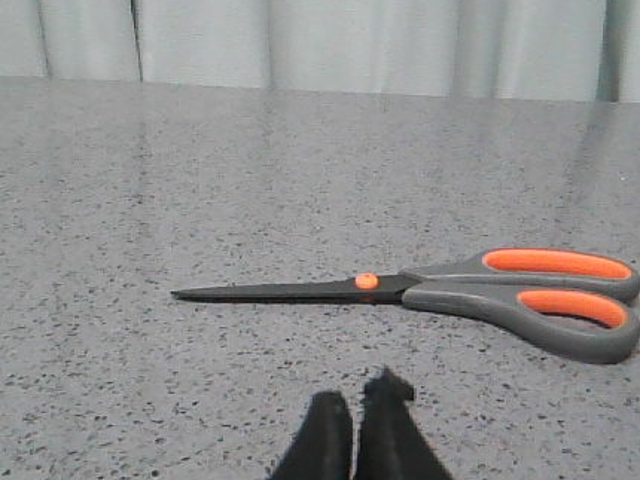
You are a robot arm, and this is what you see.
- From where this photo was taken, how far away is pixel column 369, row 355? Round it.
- 11 inches
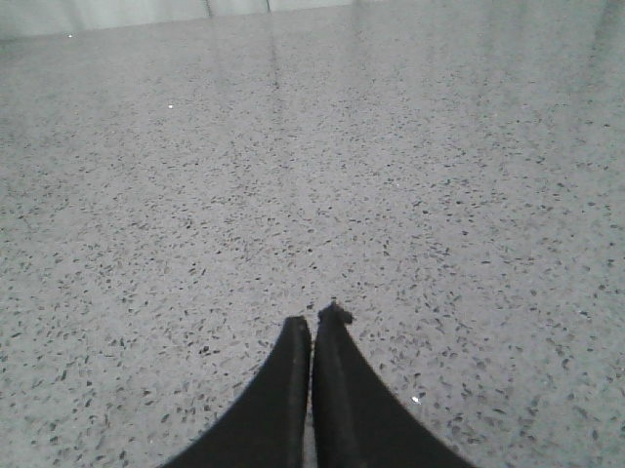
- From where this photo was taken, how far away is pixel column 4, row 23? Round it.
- 24 inches
